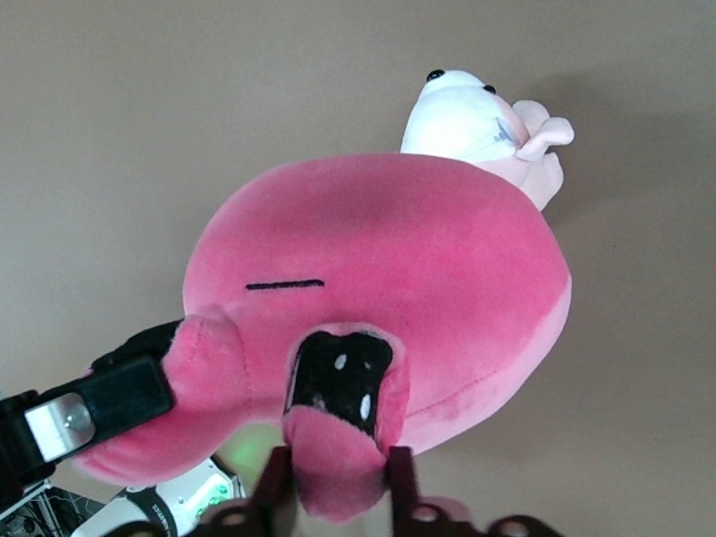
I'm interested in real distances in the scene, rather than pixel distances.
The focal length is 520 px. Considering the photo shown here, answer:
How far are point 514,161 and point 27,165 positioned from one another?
88.3 cm

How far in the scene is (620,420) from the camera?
21.62 inches

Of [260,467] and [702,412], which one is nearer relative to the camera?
[702,412]

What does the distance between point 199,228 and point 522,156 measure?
52.4 cm

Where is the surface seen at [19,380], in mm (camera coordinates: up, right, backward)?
(-262, -792, -1213)

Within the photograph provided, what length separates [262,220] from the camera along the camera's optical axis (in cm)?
18.7

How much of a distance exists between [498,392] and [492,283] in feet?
0.130

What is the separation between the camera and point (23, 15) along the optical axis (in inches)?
31.27

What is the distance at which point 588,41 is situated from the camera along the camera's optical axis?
0.454 metres

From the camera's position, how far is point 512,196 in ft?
0.704

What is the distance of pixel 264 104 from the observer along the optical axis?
0.638 meters

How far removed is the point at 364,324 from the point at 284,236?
0.141 ft

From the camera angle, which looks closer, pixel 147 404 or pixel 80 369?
pixel 147 404

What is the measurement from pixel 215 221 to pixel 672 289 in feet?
1.500

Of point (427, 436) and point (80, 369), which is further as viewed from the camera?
point (80, 369)

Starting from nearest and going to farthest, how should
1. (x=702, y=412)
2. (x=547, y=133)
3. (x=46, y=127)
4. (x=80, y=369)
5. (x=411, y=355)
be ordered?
(x=411, y=355) → (x=547, y=133) → (x=702, y=412) → (x=46, y=127) → (x=80, y=369)

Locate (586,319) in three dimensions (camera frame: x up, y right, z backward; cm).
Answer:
(-5.3, 24.0, -53.2)

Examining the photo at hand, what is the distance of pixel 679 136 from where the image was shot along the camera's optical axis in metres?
0.443

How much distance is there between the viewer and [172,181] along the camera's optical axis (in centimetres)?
75.8

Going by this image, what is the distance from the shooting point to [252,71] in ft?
2.071

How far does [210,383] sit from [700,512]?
61.4 cm

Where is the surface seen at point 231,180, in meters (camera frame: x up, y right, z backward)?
(0.118, -0.170, -0.703)

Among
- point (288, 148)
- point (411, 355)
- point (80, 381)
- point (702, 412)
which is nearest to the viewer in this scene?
point (80, 381)
